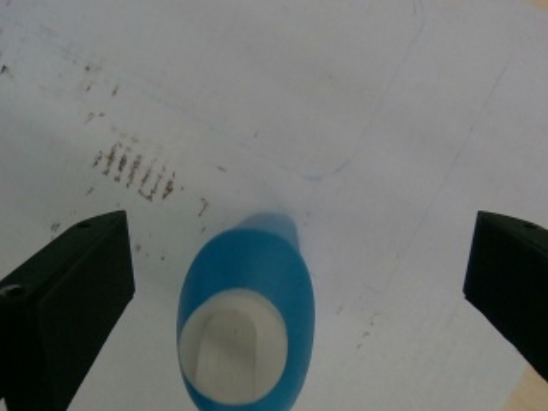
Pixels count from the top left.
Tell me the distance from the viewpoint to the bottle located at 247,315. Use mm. Close to 109 mm.
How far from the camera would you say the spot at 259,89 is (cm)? The camera is 30.2 cm from the spot at 259,89.
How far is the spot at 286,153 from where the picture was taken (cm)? Looks like 30.0 cm.
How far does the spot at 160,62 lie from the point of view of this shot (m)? Depth: 0.306 m.
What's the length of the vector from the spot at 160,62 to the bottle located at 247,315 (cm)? Close to 26.3 cm.
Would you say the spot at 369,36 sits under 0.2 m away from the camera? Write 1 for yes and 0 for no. 0
